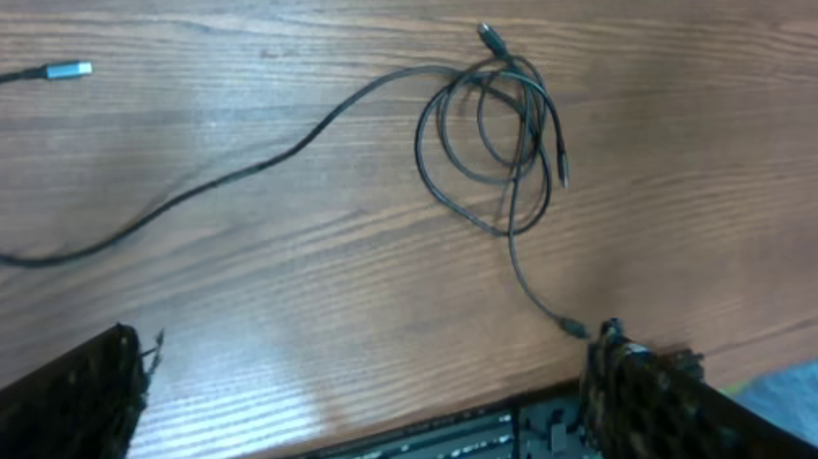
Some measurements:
Lateral shift needed to align the end effector with the small plug seen at (67, 70)? Left by 0.215 m
Quick check: fingertips to the small plug seen at (67, 70), along the approach axis, how far? 0.289 m
